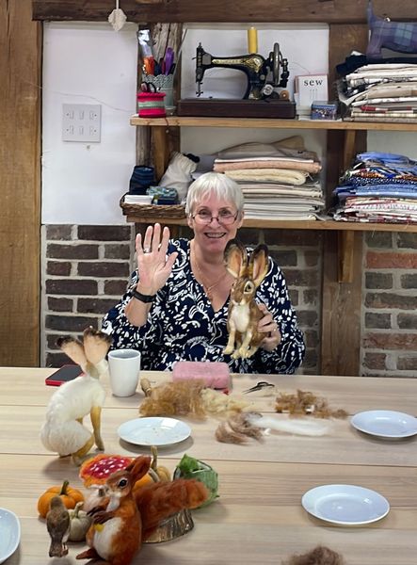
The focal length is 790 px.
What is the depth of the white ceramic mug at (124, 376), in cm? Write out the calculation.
Opposite edges: (124, 349), (124, 397)
Physical span ≈ 11.7 cm
Span in the image = 397 − 349 = 48 px
Depth = focal length × physical span / span in the image = 790 × 11.7 / 48 = 192.6 cm
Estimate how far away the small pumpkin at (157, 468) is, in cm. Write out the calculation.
Opposite edges: (152, 446), (163, 480)
Physical span ≈ 6.2 cm
Span in the image = √((163 − 152)² + (480 − 446)²) = 36 px
Depth = focal length × physical span / span in the image = 790 × 6.2 / 36 = 136.1 cm
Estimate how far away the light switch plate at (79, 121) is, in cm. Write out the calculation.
Opposite edges: (61, 123), (101, 123)
Physical span ≈ 16.1 cm
Span in the image = 101 − 61 = 40 px
Depth = focal length × physical span / span in the image = 790 × 16.1 / 40 = 318.0 cm
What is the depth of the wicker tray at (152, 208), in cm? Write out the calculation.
Opposite edges: (119, 204), (184, 216)
Physical span ≈ 24.6 cm
Span in the image = √((184 − 119)² + (216 − 204)²) = 66 px
Depth = focal length × physical span / span in the image = 790 × 24.6 / 66 = 294.5 cm
